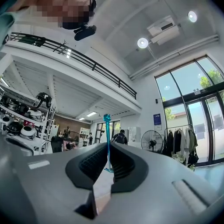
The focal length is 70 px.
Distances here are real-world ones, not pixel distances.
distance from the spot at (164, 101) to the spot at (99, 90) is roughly 2.8 meters
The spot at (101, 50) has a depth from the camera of 2.6 meters.
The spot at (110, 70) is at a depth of 2.9 meters.
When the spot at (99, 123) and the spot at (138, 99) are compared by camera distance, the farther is the spot at (99, 123).
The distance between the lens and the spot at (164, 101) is 2.5 meters.
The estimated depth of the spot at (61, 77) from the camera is 1.3 meters.
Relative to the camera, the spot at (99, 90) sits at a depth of 1.8 meters.
